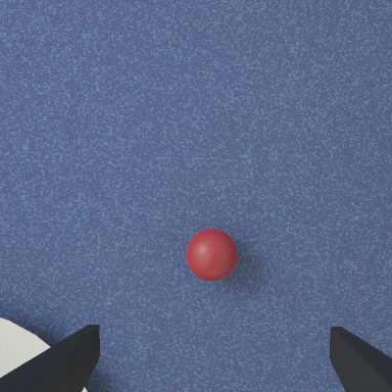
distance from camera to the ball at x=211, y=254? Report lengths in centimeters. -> Roughly 22.3 centimeters from the viewpoint.
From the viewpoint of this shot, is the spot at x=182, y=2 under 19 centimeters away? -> No.
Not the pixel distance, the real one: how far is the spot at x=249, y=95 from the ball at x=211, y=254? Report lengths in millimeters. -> They're about 135 millimeters apart.
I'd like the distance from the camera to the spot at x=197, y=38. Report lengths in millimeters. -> Close to 263 millimeters.
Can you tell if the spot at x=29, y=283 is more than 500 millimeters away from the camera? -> No.
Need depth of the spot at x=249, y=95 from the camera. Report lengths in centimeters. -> About 26.0 centimeters from the camera.
